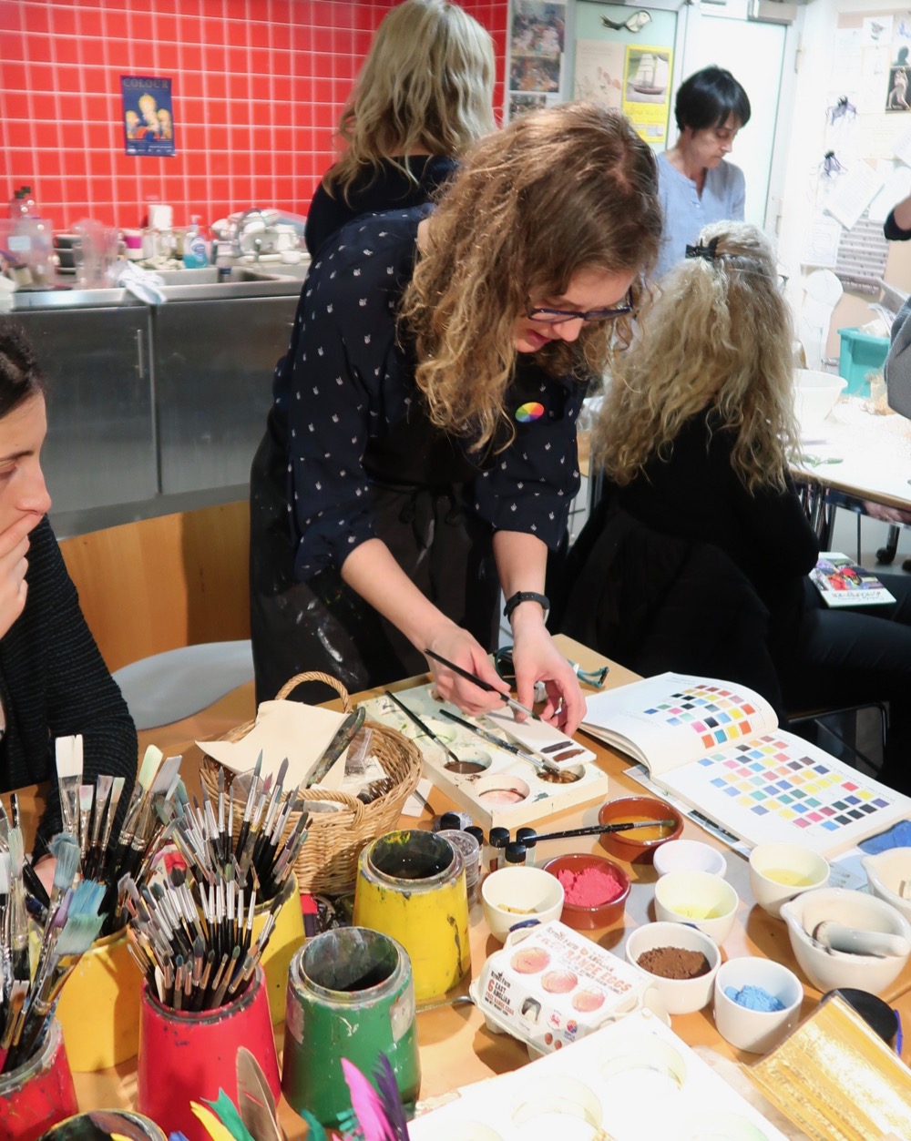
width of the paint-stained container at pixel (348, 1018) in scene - 10 centimetres
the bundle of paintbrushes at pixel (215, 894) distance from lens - 121 centimetres
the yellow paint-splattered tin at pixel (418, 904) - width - 9 centimetres
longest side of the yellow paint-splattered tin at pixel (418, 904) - 14 centimetres
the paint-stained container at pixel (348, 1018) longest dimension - 15 centimetres
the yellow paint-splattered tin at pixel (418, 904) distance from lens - 136 centimetres
